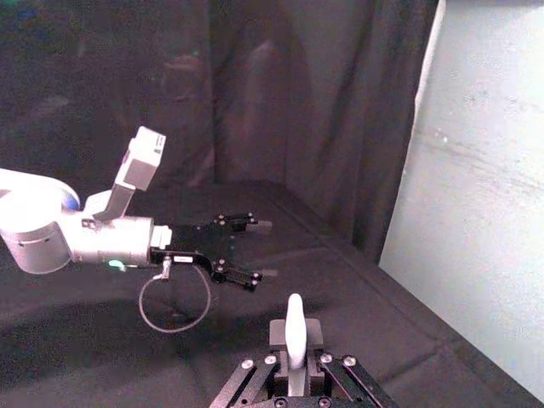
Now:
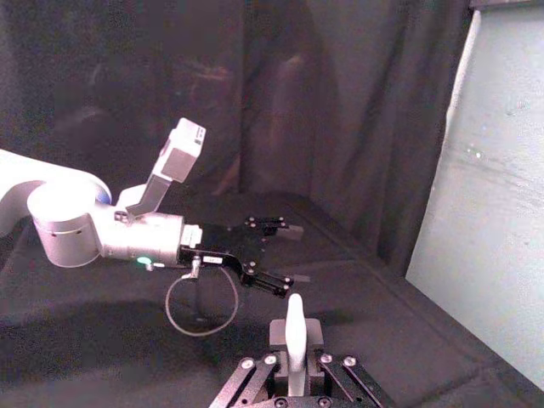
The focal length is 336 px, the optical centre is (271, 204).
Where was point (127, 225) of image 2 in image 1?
[95, 231]
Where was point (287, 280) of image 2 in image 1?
[256, 275]
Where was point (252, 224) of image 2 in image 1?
[222, 222]
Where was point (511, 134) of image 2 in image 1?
[474, 119]
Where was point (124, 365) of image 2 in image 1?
[101, 364]
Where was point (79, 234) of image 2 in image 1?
[47, 242]
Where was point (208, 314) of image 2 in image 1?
[183, 309]
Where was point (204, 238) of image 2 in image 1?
[174, 238]
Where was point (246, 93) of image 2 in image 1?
[216, 83]
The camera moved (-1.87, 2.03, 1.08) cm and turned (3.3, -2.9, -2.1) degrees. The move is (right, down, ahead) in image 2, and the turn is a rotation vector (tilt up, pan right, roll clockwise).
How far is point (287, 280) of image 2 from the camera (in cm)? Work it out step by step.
Match in image 1: (256, 275)
Lens distortion: small
Corrected for the turn = (256, 275) rotated by (-3.3, 2.9, 2.1) degrees = (270, 295)
Shift in x = 270 - 287 = -17 px
Pixels from centre = 270 - 271 = -1 px
Depth = (focal length * move right - pixels from centre * move ahead) / shift = (336 * (-1.87) - (-1) * 1.08) / (-17) = (-628.32 - (-1.08)) / (-17) = -627.24 / (-17) = 36.9 cm
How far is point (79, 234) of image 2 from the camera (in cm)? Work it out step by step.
Match in image 1: (47, 242)
Lens distortion: small
Corrected for the turn = (47, 242) rotated by (-3.3, 2.9, 2.1) degrees = (68, 252)
Shift in y = 252 - 234 = 18 px
Pixels from centre = 252 - 204 = 48 px
Depth = (focal length * move down - pixels from centre * move ahead) / shift = (336 * 2.03 - 48 * 1.08) / 18 = (682.08 - 51.84) / 18 = 630.24 / 18 = 35.0 cm
